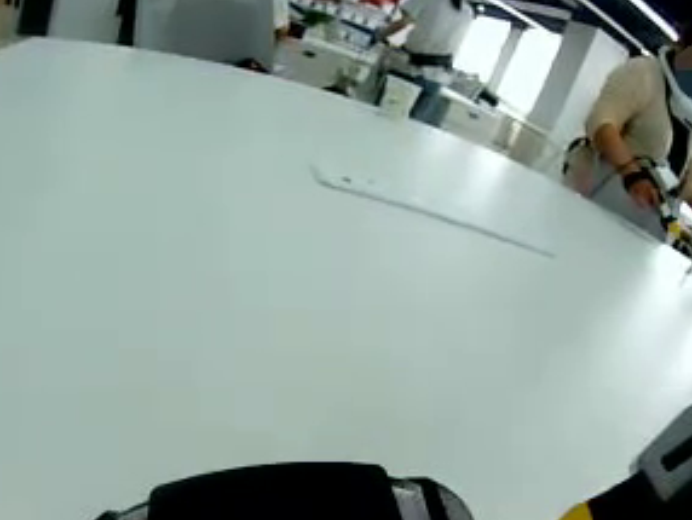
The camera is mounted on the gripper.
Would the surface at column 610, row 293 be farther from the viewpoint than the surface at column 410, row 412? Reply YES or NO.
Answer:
YES.
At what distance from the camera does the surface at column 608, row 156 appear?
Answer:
126.2 centimetres.
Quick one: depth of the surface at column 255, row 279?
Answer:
28.6 centimetres.
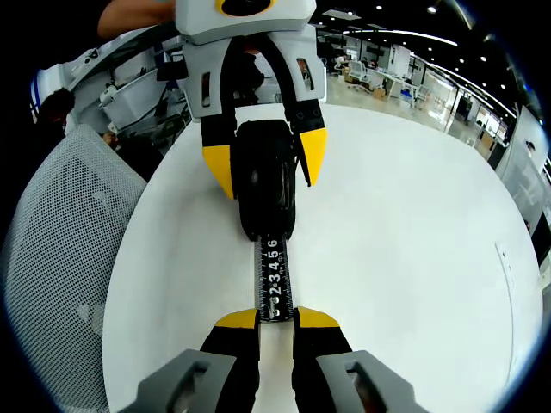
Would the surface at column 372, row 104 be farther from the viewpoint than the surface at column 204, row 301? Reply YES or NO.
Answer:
YES.
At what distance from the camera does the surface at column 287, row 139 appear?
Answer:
12.8 centimetres.
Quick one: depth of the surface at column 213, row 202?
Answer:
18.9 centimetres.
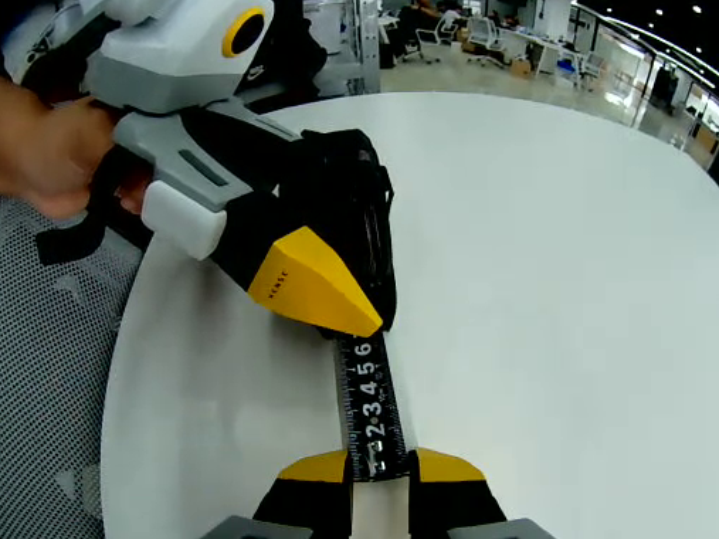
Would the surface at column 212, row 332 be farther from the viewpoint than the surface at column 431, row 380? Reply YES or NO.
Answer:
YES.
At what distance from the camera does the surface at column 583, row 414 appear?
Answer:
10.9 centimetres.
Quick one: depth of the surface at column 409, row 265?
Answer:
17.9 centimetres.
